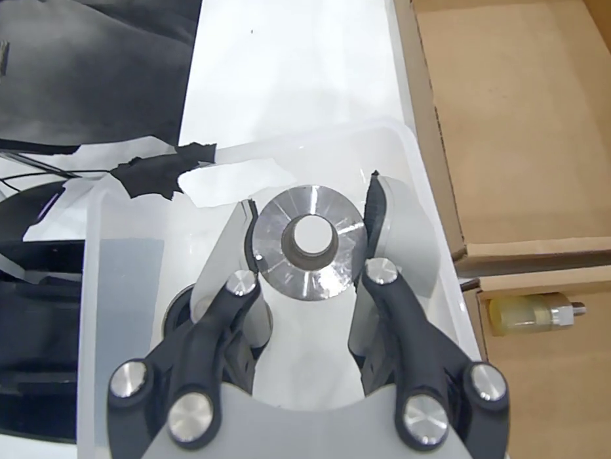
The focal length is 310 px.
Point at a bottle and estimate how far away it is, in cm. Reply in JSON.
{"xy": [538, 312], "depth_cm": 20.1}
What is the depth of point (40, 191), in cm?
59.3
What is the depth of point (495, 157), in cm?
26.3
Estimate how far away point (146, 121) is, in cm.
52.3
